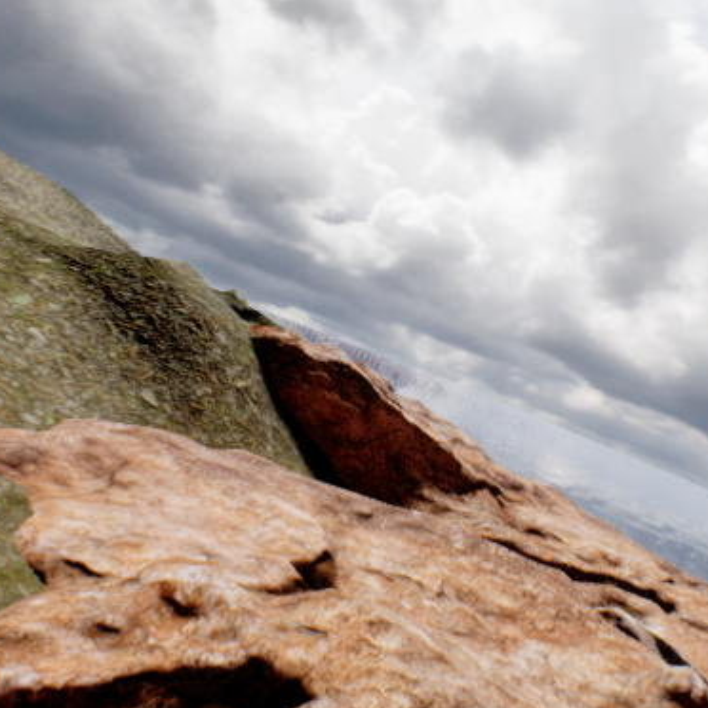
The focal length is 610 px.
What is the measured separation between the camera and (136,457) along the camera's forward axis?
32.2 meters

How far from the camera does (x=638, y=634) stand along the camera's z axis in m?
37.8

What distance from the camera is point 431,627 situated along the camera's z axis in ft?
102

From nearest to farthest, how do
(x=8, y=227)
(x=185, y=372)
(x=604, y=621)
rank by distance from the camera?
(x=604, y=621)
(x=185, y=372)
(x=8, y=227)

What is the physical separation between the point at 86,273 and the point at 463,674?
38.7m

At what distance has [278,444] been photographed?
48118 millimetres

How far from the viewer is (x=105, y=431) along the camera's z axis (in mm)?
32850

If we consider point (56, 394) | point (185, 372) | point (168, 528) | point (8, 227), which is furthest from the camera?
point (8, 227)

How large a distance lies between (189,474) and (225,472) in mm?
2702

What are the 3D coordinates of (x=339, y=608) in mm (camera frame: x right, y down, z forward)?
(-384, 8991, 24045)

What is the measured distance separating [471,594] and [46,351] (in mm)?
27958

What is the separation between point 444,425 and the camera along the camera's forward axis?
79583 millimetres

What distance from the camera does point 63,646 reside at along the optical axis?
64.0 feet

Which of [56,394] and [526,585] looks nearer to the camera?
[56,394]

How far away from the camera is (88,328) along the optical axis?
43.0 metres

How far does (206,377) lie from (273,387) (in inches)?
370

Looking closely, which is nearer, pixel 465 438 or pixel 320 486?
pixel 320 486

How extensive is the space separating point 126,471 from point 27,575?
8.53m

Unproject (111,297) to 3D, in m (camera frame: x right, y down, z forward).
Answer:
(-17.86, -4.49, 46.76)

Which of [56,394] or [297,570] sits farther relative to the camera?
[56,394]

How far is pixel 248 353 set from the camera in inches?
2124

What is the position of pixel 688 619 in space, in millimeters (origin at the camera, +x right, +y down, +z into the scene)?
(25792, 19971, 48638)

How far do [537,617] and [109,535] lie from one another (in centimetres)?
2346
